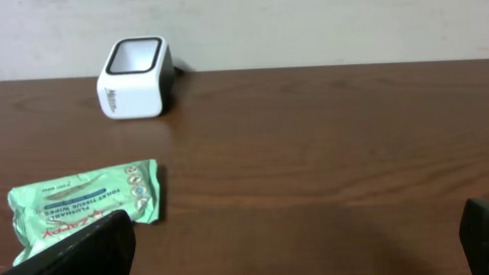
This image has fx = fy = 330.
L/R of the mint-green packet w.r.t. gripper ... left
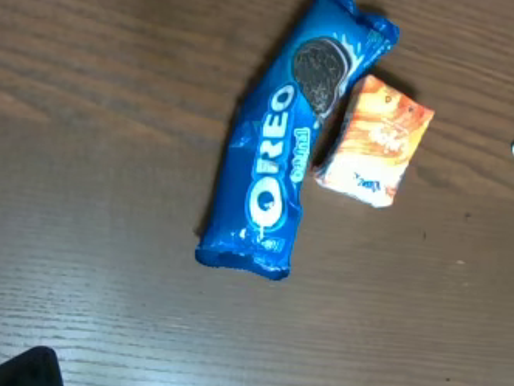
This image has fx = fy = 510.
L/R of the blue Oreo pack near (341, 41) w.r.t. gripper ... right
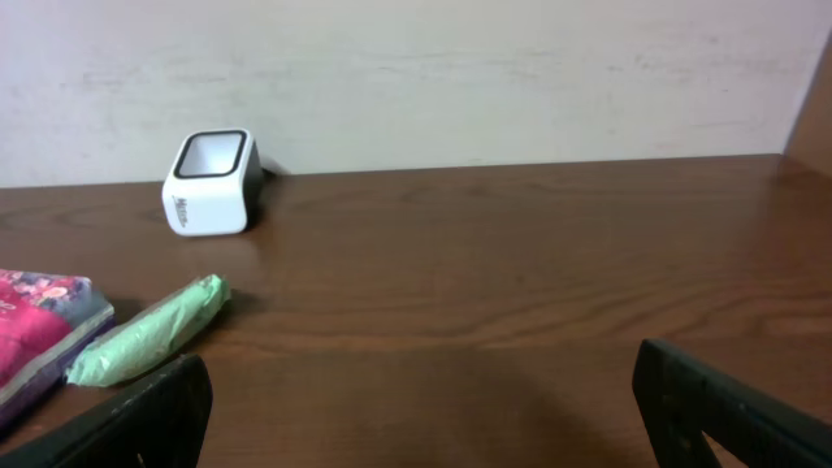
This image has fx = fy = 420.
L/R of the mint-green packet w.r.t. gripper ... left
